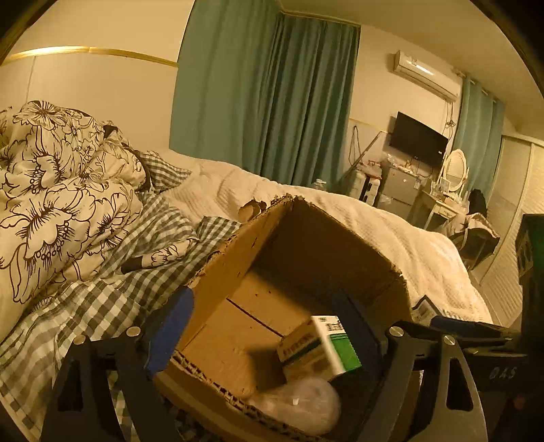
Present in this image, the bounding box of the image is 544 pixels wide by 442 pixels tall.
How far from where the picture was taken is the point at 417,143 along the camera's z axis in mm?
1710

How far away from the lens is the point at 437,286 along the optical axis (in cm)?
42.5

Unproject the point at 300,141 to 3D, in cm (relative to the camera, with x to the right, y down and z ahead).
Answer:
(42.9, -105.9, 225.2)

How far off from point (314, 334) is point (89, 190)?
0.302 m

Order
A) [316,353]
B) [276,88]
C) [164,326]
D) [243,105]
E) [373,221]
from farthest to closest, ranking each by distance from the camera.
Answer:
1. [276,88]
2. [243,105]
3. [373,221]
4. [316,353]
5. [164,326]

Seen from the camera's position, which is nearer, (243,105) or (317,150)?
(243,105)

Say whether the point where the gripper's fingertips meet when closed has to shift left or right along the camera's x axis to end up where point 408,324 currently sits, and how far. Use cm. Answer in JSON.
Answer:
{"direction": "right", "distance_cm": 9.2}

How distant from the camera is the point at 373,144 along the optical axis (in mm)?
1946

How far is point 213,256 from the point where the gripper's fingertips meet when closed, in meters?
0.043

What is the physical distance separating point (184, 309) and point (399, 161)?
2.528 meters

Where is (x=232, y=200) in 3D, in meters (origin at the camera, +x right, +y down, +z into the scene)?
(-0.090, -0.090, 0.584)

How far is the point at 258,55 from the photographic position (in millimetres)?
1450

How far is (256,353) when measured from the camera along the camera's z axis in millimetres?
240

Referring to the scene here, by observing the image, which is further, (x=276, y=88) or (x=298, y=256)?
(x=276, y=88)

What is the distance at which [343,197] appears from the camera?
70.2 centimetres

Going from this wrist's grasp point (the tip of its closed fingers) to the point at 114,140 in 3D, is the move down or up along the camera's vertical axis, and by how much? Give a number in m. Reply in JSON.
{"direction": "up", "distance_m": 0.214}

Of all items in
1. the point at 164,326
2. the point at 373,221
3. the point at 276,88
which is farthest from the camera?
the point at 276,88

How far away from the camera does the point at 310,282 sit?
0.338m

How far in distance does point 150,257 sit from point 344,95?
2.421 metres

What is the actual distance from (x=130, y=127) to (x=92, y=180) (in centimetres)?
61.0

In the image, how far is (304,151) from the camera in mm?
2270

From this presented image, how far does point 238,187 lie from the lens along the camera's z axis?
25.01 inches

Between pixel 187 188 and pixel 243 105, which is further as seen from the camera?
pixel 243 105

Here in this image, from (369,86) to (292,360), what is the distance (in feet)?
8.385

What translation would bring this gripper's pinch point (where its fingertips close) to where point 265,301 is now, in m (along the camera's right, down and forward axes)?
(0.002, 0.071, 0.181)

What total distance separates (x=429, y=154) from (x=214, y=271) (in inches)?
103.42

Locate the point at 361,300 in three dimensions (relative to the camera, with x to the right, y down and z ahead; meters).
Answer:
(0.163, 0.114, 0.310)
